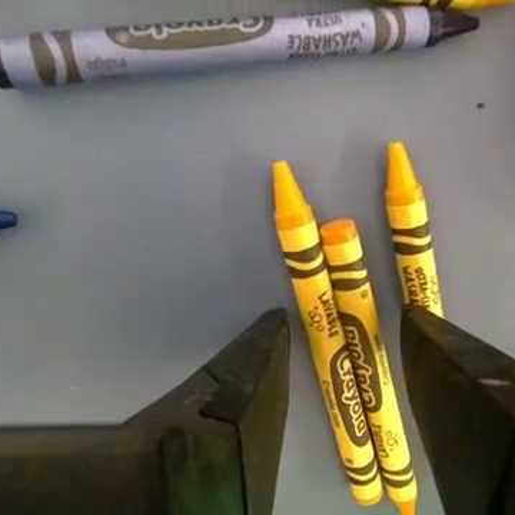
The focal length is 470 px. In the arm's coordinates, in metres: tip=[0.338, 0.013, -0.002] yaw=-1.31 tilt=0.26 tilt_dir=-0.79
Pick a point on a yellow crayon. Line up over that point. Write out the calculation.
Yellow crayon: pixel (296, 228)
Spot straight below the gripper: (344, 334)
Error right in the picture ≈ -0.012 m
Error up in the picture ≈ 0.027 m
Picture right, in the arm's axes = (cos(yaw), sin(yaw)) = (cos(-1.31), sin(-1.31)) = (0.258, -0.966)
Picture up, in the arm's axes = (-sin(yaw), cos(yaw)) = (0.966, 0.258)
Move = error right · picture right + error up · picture up = -0.012 · (0.258, -0.966) + 0.027 · (0.966, 0.258) = (0.023, 0.019) m
Goal = tip + move = (0.338, 0.013) + (0.023, 0.019) = (0.361, 0.032) m
Length of the move = √(0.023² + 0.019²) = 0.030 m
Lined up before the move (within 0.02 m)? 0.030 ≥ 0.02, so no
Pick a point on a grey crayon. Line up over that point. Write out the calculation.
Grey crayon: pixel (59, 57)
Spot straight below the gripper: (344, 334)
Error right in the picture ≈ -0.053 m
Error up in the picture ≈ 0.058 m
Picture right, in the arm's axes = (cos(yaw), sin(yaw)) = (cos(-1.31), sin(-1.31)) = (0.258, -0.966)
Picture up, in the arm's axes = (-sin(yaw), cos(yaw)) = (0.966, 0.258)
Move = error right · picture right + error up · picture up = -0.053 · (0.258, -0.966) + 0.058 · (0.966, 0.258) = (0.042, 0.066) m
Goal = tip + move = (0.338, 0.013) + (0.042, 0.066) = (0.380, 0.079) m
Length of the move = √(0.042² + 0.066²) = 0.078 m
Lined up before the move (within 0.02 m)? 0.078 ≥ 0.02, so no
